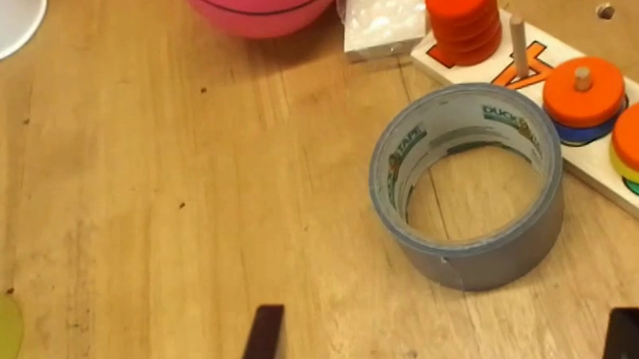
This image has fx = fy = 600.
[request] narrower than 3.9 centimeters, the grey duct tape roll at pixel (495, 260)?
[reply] no
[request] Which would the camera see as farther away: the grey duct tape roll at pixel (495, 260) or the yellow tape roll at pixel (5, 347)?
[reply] The yellow tape roll, by depth.
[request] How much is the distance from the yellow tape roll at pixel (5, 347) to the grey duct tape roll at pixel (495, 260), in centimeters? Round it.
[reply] Roughly 32 centimeters in a straight line.
